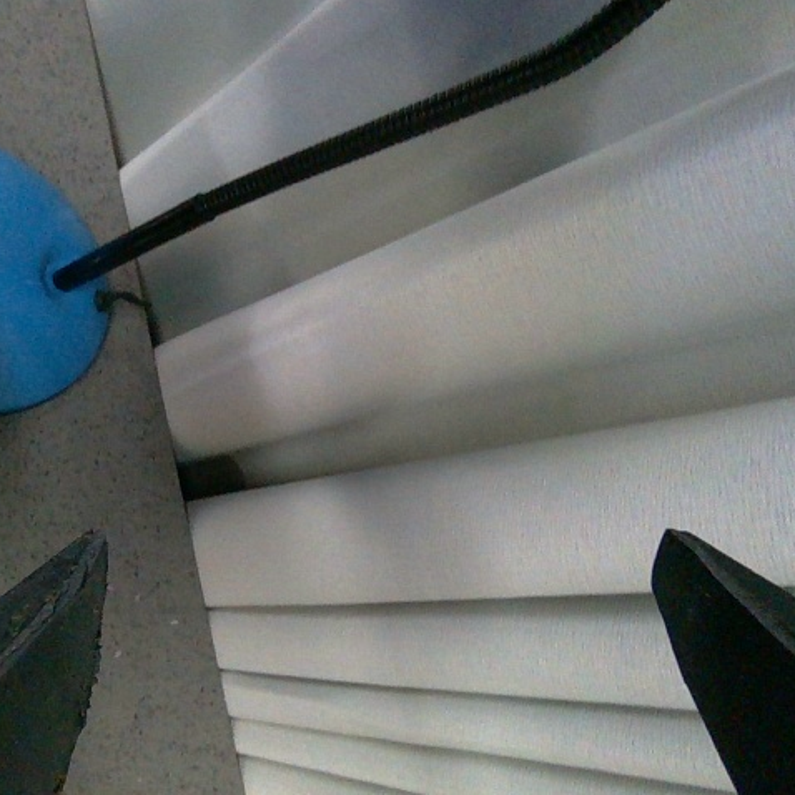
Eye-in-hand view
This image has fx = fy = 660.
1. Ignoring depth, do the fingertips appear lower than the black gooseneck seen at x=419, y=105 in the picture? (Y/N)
Y
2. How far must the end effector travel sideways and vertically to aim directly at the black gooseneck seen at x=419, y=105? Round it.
1 inch right and 2 inches up
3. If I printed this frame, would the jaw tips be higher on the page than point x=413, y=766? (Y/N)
Y
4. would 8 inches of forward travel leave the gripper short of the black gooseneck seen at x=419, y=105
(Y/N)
N
